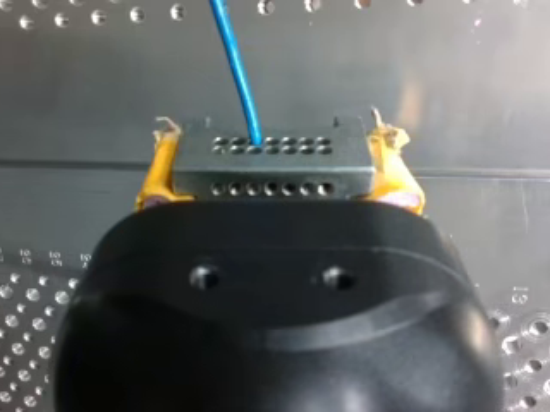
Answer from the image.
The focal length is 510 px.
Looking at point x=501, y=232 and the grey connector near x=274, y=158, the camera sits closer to the grey connector near x=274, y=158.
